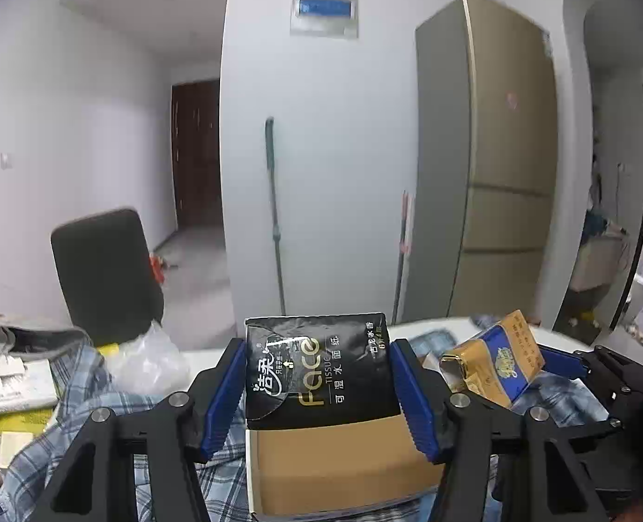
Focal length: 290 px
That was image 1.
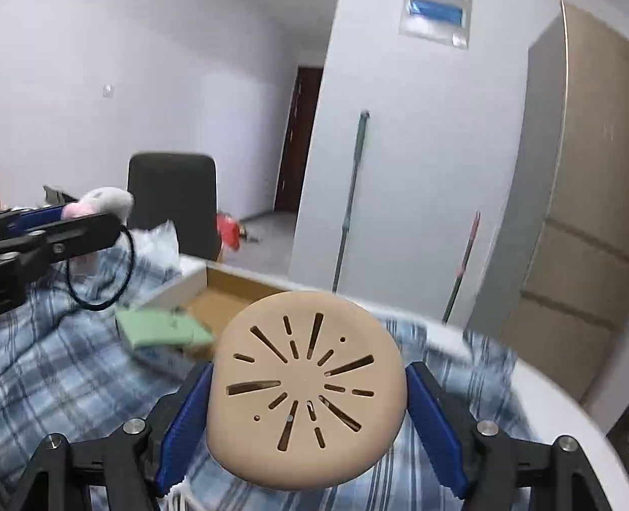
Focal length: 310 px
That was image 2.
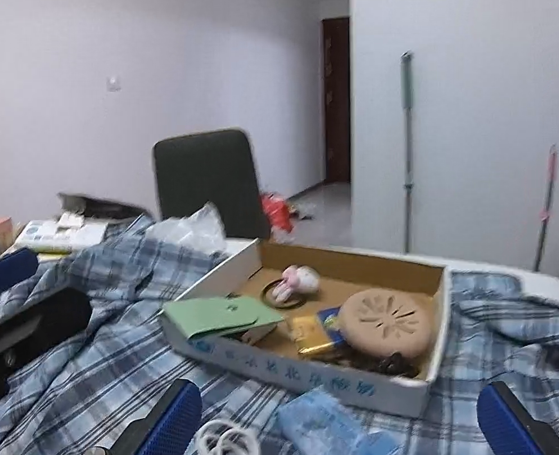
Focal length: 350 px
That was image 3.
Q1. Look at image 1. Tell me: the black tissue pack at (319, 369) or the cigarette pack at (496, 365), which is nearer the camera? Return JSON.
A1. {"estimate": "black tissue pack"}

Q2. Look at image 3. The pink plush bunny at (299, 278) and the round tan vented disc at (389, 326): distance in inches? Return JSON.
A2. {"estimate_in": 5.0}

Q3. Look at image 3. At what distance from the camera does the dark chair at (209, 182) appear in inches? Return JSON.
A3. {"estimate_in": 45.8}

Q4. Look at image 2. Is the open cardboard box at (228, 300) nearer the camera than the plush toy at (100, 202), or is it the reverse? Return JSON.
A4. {"estimate": "plush toy"}

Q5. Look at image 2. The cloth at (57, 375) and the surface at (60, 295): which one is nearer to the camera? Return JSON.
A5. {"estimate": "cloth at (57, 375)"}

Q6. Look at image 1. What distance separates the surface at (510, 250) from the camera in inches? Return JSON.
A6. {"estimate_in": 39.7}

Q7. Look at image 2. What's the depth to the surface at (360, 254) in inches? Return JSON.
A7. {"estimate_in": 58.4}

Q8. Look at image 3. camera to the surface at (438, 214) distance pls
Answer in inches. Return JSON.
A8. {"estimate_in": 52.1}

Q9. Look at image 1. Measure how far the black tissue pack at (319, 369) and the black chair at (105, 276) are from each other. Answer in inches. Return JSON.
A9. {"estimate_in": 37.9}

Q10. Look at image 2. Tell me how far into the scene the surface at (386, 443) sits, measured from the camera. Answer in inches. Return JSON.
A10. {"estimate_in": 3.5}

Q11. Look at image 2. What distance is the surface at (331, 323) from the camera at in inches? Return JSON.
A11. {"estimate_in": 4.7}

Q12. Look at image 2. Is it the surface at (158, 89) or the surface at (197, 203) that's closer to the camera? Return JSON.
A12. {"estimate": "surface at (197, 203)"}

